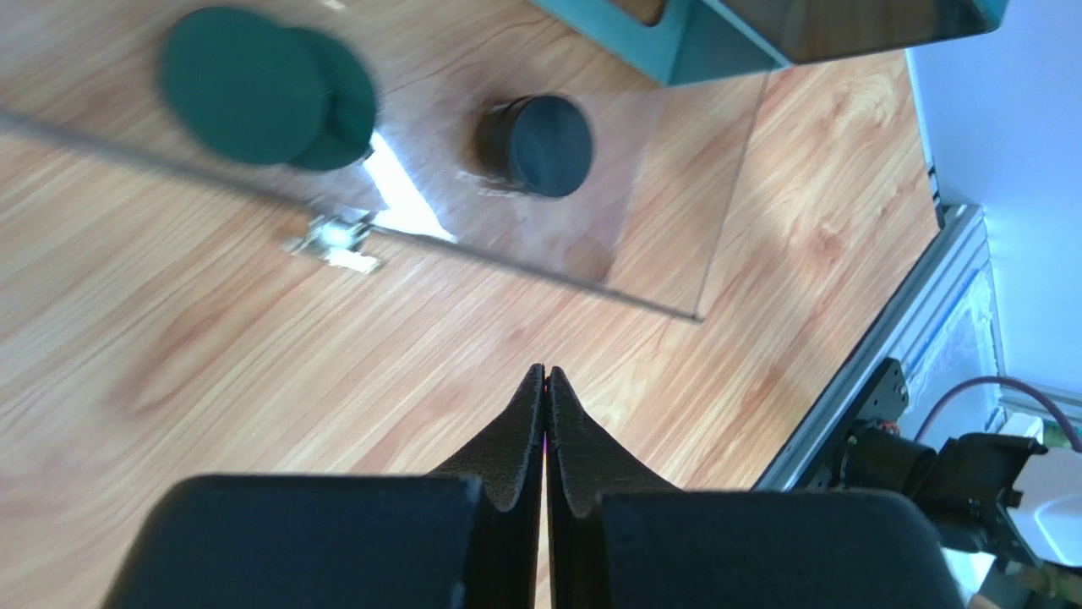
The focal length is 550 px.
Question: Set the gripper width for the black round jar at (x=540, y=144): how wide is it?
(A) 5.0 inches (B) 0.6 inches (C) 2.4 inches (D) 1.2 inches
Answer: C

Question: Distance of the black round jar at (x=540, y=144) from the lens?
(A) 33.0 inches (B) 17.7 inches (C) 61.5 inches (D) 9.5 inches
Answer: D

